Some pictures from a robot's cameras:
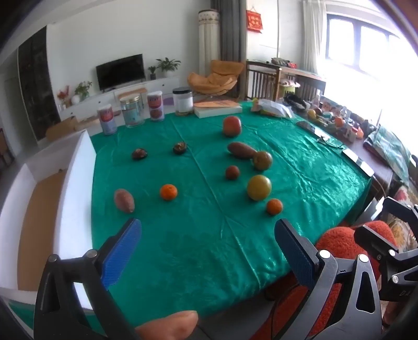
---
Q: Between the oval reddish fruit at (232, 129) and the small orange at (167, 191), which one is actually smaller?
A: small orange
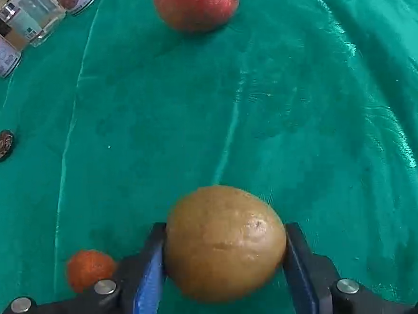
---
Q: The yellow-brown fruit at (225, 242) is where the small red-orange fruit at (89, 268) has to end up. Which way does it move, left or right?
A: right
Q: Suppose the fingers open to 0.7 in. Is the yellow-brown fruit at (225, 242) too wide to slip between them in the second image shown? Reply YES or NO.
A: YES.
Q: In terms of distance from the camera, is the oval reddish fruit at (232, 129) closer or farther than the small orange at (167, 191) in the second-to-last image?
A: farther
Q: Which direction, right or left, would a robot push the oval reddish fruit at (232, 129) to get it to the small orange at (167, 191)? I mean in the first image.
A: left
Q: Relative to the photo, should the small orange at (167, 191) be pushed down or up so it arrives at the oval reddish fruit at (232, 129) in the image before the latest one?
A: up
